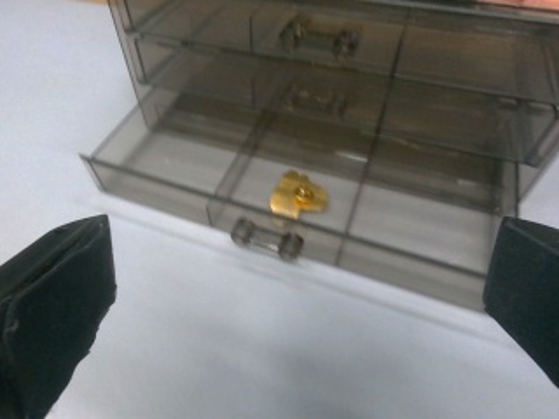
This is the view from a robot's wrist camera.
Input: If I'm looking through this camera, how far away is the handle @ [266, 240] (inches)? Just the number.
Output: 7.7
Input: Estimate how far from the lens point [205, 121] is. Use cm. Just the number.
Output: 24.4
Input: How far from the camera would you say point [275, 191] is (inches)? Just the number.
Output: 8.8
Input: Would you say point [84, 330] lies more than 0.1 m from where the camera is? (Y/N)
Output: N
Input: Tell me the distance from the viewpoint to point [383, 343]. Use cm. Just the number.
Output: 17.6
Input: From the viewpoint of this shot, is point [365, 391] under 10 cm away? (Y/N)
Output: N
